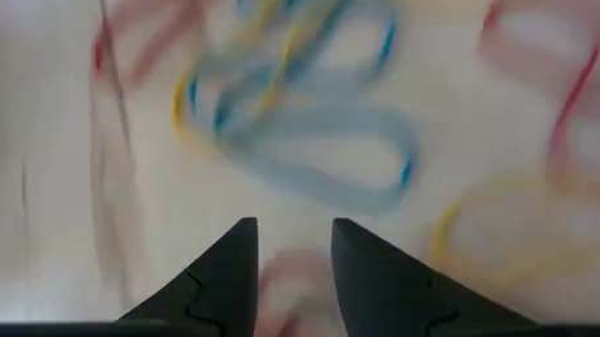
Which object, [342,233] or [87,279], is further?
[87,279]

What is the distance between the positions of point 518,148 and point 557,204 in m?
0.019

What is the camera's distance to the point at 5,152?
178 millimetres

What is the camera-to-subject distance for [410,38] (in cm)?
14.6

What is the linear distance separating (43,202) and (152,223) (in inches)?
2.17

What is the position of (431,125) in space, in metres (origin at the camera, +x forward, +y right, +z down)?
(0.139, 0.041, -0.014)

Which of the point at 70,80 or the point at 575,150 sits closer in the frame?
the point at 575,150

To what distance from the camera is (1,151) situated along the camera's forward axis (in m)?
0.179

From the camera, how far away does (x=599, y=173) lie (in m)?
0.126

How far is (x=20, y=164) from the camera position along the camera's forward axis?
0.573ft

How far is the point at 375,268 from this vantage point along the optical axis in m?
0.078

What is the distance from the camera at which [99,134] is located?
168mm

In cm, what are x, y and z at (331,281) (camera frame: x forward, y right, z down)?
(13.6, 0.9, 3.6)

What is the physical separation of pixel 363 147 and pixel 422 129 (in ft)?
0.063

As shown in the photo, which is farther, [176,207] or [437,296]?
[176,207]

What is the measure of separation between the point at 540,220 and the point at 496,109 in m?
0.035

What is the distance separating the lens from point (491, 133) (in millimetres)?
134
